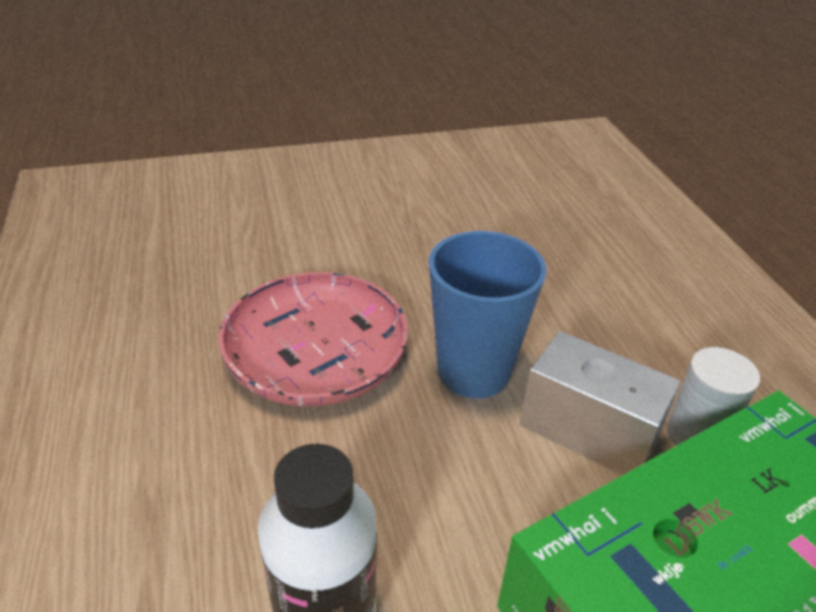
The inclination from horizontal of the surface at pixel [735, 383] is 0 degrees.
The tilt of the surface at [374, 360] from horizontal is 0 degrees.
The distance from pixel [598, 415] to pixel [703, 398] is 5.7 cm.
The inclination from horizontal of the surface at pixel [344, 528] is 62 degrees.
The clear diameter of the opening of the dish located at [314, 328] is 11.3 cm.
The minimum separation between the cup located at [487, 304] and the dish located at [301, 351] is 1.9 cm.
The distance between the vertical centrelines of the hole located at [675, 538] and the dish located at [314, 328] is 24.3 cm.
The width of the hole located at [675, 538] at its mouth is 1.8 cm.
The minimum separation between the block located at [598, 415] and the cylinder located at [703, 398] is 0.5 cm.
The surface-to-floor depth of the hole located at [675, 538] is 1.0 cm.
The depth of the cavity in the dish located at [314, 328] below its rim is 1.5 cm.
